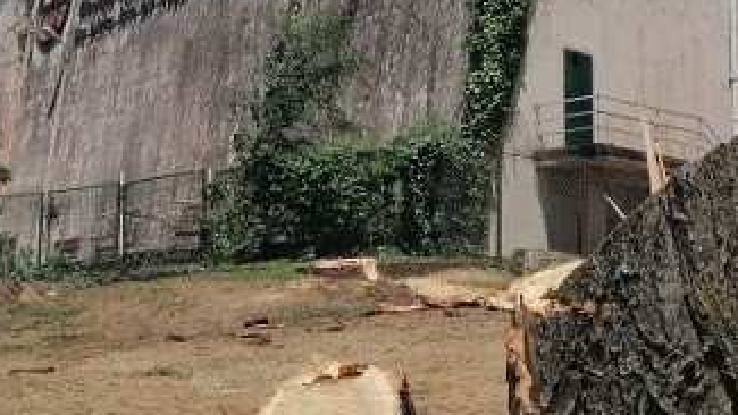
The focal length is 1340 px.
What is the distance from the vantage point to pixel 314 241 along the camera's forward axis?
20.2m

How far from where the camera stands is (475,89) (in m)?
20.1

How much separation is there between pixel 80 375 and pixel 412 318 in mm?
3745

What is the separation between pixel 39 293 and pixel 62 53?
13.2 meters

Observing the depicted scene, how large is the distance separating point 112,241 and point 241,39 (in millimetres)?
4531

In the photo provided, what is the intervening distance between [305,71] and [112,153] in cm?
679

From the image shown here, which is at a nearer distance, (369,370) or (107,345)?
(369,370)

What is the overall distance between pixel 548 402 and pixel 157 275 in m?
17.1

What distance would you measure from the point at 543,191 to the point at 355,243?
10.0ft

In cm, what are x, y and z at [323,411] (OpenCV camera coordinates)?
(-12, 52, 343)

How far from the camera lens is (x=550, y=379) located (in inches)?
110

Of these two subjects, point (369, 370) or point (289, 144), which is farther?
point (289, 144)

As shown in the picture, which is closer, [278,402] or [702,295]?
[702,295]

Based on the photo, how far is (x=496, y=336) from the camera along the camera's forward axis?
12.3m

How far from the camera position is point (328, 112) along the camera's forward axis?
21532 millimetres

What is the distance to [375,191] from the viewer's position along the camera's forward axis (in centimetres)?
1984

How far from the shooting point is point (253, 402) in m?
9.56

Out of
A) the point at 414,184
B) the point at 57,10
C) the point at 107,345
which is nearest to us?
the point at 107,345

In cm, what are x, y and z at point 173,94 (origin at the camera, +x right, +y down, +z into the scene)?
(-374, -218, 2541)

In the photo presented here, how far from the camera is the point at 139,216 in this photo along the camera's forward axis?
2438 cm

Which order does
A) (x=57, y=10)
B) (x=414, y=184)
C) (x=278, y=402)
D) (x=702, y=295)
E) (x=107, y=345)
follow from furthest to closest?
(x=57, y=10)
(x=414, y=184)
(x=107, y=345)
(x=278, y=402)
(x=702, y=295)

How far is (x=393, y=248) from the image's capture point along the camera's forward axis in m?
19.5

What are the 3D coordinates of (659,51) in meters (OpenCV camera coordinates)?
(4.81, -2.60, 22.44)
